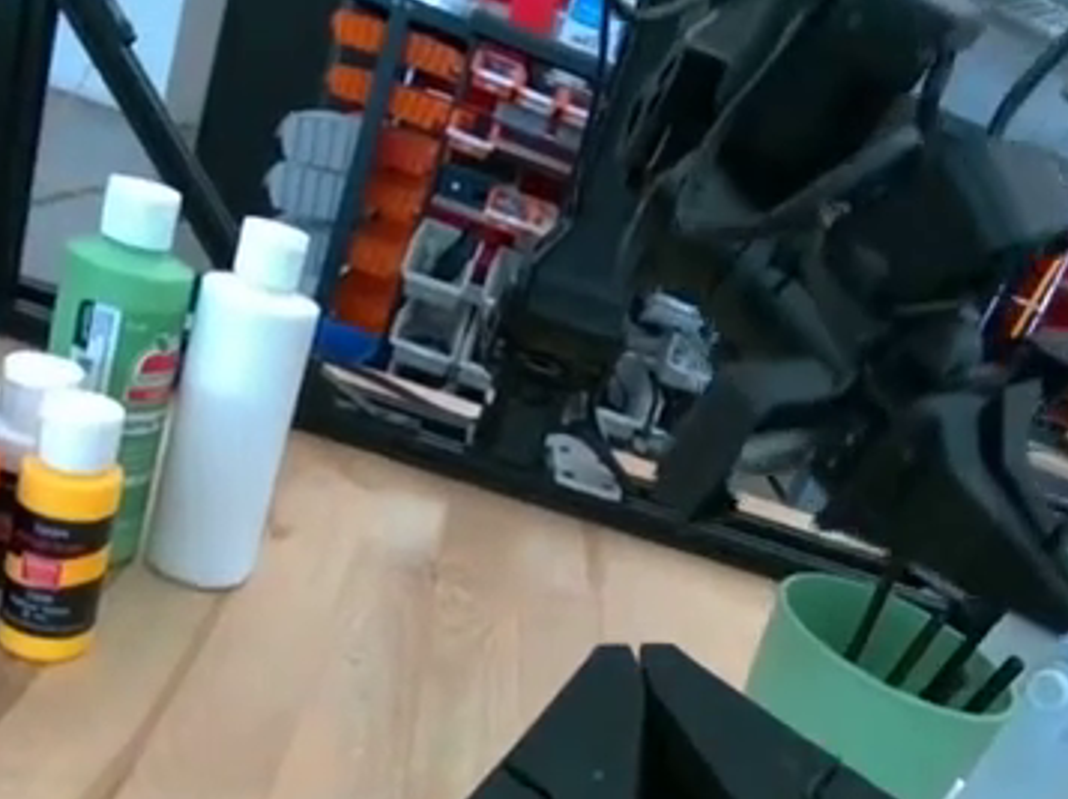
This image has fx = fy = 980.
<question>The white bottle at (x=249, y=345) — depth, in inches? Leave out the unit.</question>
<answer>15.7</answer>
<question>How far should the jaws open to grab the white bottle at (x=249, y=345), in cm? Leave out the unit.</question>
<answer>4.8</answer>
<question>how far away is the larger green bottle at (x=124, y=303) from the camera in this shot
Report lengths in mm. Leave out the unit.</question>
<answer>378</answer>
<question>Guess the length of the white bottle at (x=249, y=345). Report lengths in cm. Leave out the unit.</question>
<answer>16.3</answer>
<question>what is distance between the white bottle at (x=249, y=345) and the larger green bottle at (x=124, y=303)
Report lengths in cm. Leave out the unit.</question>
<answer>4.9</answer>
